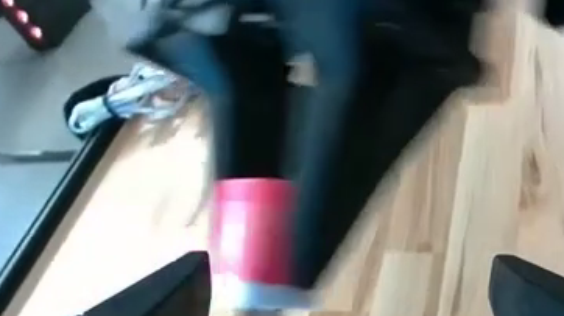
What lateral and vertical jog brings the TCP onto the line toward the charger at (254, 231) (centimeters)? I'd say 2.3 centimetres to the left and 0.4 centimetres up.
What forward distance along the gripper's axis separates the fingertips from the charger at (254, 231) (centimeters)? I'd say 2.0 centimetres.
